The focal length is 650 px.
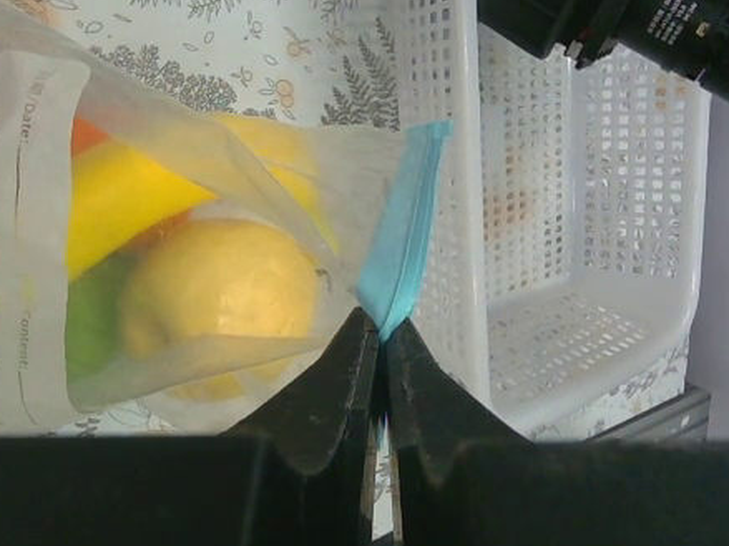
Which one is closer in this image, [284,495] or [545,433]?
[284,495]

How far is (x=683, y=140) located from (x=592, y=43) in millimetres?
196

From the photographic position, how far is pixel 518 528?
0.030m

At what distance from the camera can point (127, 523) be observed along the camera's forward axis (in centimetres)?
3.1

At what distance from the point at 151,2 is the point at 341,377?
295 mm

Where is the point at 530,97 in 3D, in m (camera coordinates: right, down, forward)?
(0.132, -0.140, 0.507)

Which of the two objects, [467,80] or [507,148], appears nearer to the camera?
[467,80]

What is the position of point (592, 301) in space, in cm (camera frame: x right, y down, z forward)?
(19.5, 2.4, 55.2)

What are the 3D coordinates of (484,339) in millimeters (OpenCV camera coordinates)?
(68, 37, 368)

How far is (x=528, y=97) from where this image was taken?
0.507 metres

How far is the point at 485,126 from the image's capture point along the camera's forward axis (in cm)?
48.3

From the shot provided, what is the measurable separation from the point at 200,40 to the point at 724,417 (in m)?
0.764

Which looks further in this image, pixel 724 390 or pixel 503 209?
pixel 724 390

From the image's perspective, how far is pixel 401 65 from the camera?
411mm

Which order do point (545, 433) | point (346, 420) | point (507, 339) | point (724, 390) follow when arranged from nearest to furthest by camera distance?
point (346, 420) → point (507, 339) → point (545, 433) → point (724, 390)

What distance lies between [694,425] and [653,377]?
14.2 cm

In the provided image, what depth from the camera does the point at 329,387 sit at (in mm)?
96

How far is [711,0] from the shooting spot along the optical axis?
0.992ft

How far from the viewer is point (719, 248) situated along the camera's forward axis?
76.6cm

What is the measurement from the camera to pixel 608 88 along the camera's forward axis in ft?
1.701

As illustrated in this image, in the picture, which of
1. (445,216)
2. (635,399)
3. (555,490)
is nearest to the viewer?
(555,490)

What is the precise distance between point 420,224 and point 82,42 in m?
0.245
